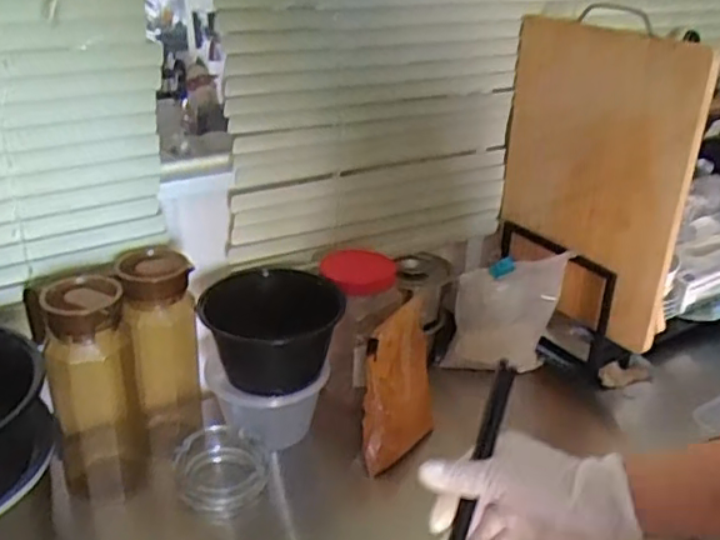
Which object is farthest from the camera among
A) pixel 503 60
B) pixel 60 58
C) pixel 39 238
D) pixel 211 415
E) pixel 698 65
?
pixel 503 60

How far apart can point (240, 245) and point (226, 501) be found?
0.300 meters

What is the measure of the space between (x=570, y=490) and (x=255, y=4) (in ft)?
1.931

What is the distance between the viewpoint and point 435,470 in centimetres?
48.0

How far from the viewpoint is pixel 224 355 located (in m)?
0.800

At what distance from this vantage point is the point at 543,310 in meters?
1.023

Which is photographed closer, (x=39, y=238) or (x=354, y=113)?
(x=39, y=238)

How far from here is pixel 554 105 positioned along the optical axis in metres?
1.031

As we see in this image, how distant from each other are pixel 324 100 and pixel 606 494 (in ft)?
1.859

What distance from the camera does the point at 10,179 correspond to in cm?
68.1

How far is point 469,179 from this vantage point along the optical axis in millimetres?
1054

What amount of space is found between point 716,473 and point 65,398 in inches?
24.13

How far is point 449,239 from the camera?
3.473 feet

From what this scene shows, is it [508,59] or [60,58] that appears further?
[508,59]

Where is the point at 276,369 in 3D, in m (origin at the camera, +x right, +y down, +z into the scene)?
(-0.094, 0.112, 0.804)

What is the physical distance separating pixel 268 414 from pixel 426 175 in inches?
15.86

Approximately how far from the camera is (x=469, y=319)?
100.4 centimetres

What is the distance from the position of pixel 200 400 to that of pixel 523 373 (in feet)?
1.549

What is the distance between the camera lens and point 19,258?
720 millimetres

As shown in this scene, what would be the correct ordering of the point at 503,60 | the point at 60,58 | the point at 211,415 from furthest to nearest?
the point at 503,60 > the point at 211,415 > the point at 60,58

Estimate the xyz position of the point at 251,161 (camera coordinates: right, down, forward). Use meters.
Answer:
(-0.126, -0.126, 0.830)

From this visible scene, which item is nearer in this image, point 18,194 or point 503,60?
point 18,194

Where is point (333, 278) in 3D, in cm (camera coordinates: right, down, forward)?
(-3.2, 1.0, 85.9)
